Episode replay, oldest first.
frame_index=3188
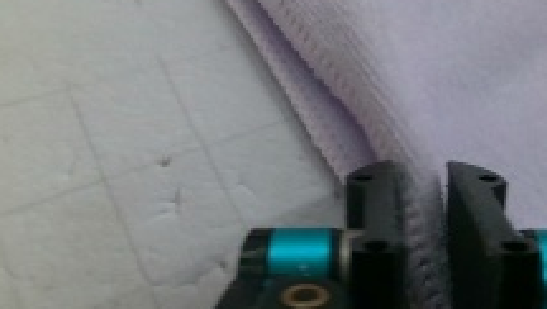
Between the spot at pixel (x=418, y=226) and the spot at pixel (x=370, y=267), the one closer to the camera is the spot at pixel (x=370, y=267).
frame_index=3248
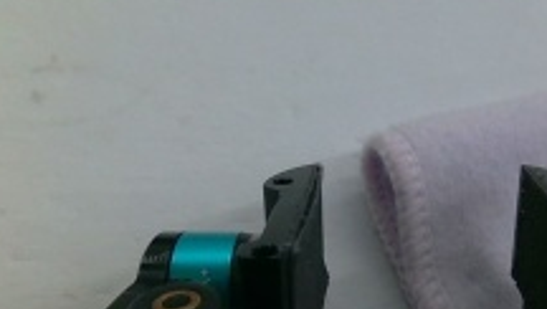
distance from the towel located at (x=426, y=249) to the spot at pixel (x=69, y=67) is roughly 0.096 m
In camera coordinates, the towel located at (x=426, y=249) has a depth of 0.092 m.
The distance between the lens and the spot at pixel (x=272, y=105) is 0.137 m.
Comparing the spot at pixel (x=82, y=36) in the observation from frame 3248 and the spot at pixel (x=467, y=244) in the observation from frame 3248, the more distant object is the spot at pixel (x=82, y=36) in the observation from frame 3248.
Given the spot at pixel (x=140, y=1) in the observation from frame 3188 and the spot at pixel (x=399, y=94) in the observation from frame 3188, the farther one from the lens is the spot at pixel (x=140, y=1) in the observation from frame 3188.
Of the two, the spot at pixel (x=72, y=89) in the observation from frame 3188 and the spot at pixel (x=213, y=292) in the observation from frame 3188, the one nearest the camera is the spot at pixel (x=213, y=292) in the observation from frame 3188.
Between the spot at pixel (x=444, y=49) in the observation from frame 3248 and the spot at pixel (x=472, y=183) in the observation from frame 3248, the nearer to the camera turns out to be the spot at pixel (x=472, y=183) in the observation from frame 3248.
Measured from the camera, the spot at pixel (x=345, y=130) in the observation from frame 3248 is 0.133 m away.
